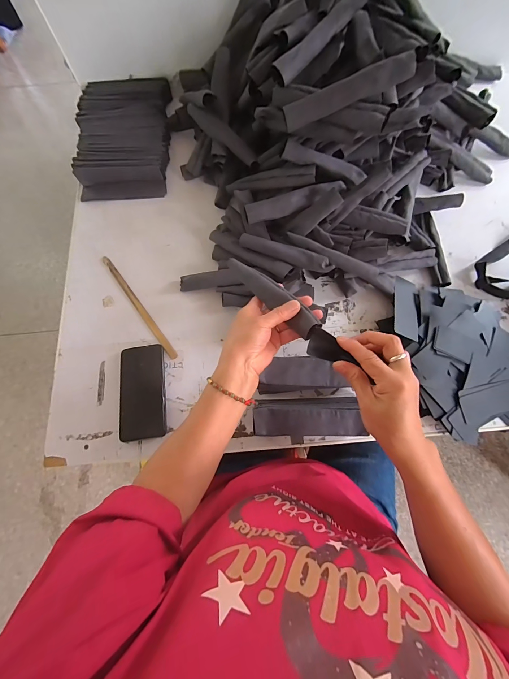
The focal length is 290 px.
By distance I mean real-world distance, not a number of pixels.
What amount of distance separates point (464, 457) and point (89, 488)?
1559 mm

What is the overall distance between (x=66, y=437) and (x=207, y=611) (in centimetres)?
42.0

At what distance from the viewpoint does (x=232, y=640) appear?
185 millimetres

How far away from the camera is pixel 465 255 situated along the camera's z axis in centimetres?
60.4

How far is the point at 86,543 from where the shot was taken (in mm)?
269

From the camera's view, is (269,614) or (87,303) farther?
(87,303)

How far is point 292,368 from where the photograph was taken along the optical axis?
0.479 metres

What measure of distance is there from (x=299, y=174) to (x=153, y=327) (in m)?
0.393

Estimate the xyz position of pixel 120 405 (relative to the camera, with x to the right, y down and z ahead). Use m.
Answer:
(-0.236, 0.116, 0.505)

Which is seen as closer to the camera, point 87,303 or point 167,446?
point 167,446

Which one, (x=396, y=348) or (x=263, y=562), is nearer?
(x=263, y=562)

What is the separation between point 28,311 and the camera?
1.419 metres

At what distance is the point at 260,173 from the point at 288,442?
1.665 feet

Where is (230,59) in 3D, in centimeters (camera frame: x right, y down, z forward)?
(-4.7, -55.1, 56.2)

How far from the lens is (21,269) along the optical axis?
4.897ft

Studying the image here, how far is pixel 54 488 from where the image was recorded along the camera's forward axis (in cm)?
119.2

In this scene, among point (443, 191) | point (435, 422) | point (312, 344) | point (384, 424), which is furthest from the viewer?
point (443, 191)

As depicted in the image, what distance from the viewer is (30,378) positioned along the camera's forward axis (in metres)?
1.316

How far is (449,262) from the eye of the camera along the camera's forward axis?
578mm

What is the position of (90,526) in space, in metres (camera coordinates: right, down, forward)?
(-0.167, 0.191, 0.292)

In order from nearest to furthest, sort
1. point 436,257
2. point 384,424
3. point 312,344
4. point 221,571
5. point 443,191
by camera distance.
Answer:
point 221,571 → point 384,424 → point 312,344 → point 436,257 → point 443,191

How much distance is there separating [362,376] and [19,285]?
1.786 m

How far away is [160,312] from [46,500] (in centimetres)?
115.8
